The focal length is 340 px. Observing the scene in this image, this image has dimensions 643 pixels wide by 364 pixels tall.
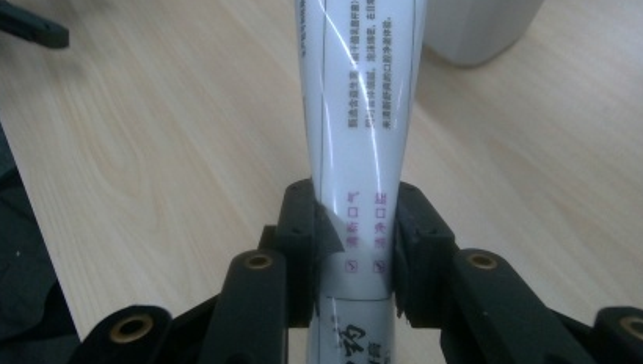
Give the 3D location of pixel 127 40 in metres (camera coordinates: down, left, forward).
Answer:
(-0.115, 0.157, 0.274)

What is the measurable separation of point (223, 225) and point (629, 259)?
218mm

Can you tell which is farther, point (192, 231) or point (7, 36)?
point (7, 36)

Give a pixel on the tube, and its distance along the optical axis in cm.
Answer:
(363, 90), 8.1 cm

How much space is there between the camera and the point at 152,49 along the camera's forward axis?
0.873 feet

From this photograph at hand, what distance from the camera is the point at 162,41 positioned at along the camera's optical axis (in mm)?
268

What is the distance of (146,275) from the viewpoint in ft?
0.652

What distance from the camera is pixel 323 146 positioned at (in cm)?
8.5

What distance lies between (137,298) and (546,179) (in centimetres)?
24.4

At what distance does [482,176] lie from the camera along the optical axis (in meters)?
0.198

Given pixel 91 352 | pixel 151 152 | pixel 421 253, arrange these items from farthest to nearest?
pixel 151 152 > pixel 421 253 > pixel 91 352

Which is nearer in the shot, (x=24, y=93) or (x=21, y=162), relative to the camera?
(x=21, y=162)

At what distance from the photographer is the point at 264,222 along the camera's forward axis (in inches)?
7.97

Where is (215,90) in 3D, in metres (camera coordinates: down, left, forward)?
(-0.066, 0.076, 0.244)

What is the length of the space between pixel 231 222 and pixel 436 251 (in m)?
0.154

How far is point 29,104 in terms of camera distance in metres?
0.260

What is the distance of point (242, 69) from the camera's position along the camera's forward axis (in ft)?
0.813
